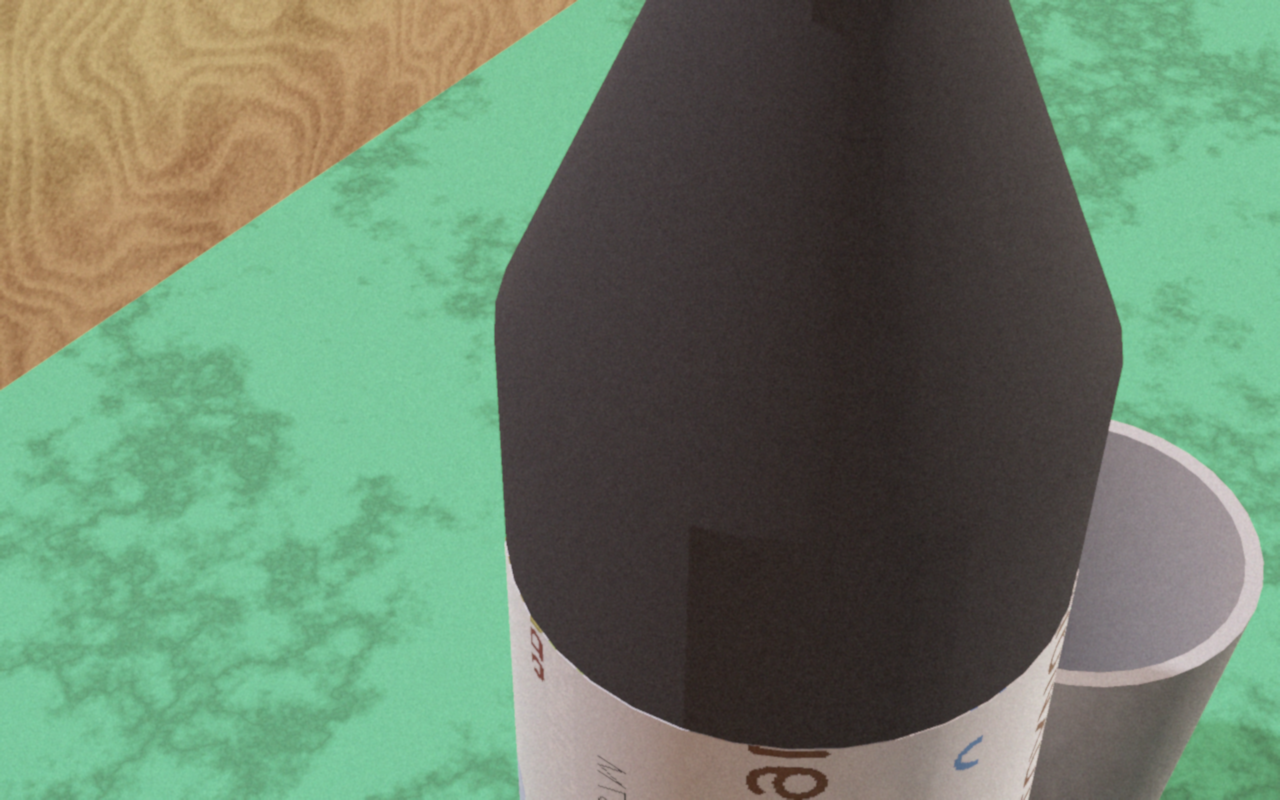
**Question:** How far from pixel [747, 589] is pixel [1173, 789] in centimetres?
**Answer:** 23

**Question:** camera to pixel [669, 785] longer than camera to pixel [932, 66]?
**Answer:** Yes.

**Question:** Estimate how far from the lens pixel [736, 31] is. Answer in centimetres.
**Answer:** 20

